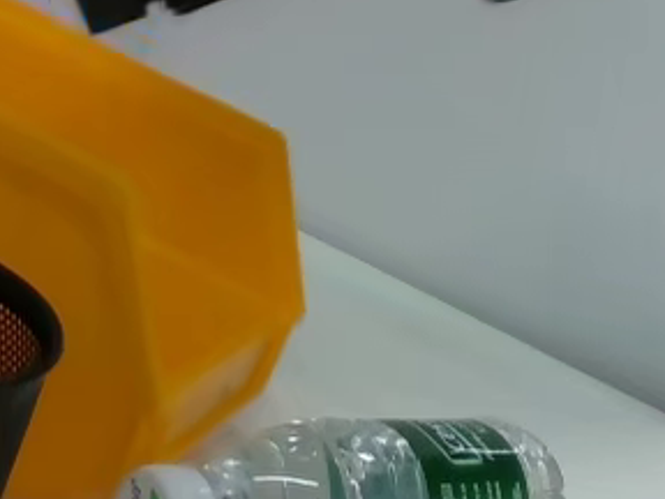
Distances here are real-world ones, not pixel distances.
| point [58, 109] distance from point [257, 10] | 33cm |
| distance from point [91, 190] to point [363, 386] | 27cm |
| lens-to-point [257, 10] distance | 86cm |
